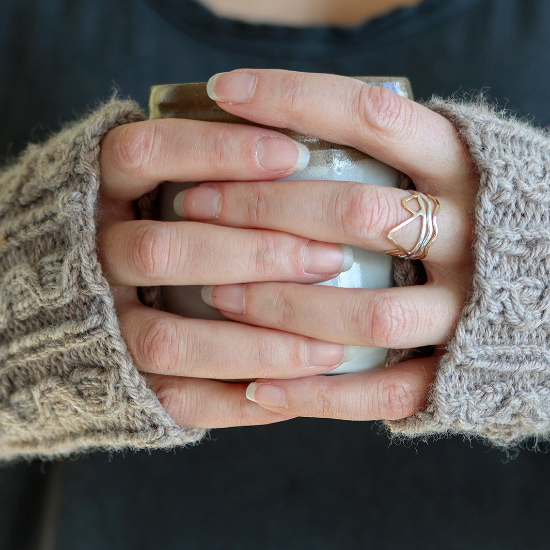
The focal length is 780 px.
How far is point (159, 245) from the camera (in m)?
0.210
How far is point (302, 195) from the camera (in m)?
0.206
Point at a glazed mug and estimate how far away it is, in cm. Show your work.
Position in the image: (315, 169)
Edges: (161, 85), (386, 349)
Span in the image = sqrt((386 - 161)^2 + (349 - 85)^2) = 347 px
Actual span: about 9.4 cm
Depth = focal length * actual span / span in the image = 780 * 9.4 / 347 = 21.1 cm
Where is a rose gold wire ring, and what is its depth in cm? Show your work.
Position in the image: (425, 226)
Edges: (407, 259), (428, 194)
Span in the image = sqrt((428 - 407)^2 + (259 - 194)^2) = 68 px
Actual span: about 1.8 cm
Depth = focal length * actual span / span in the image = 780 * 1.8 / 68 = 20.6 cm
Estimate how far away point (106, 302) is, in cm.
21.3
